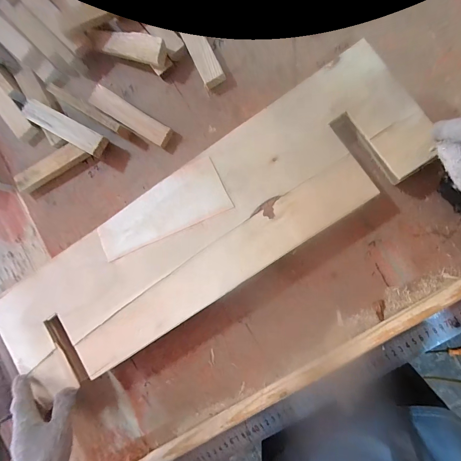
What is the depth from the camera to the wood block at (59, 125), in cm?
48.5
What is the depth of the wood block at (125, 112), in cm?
49.0
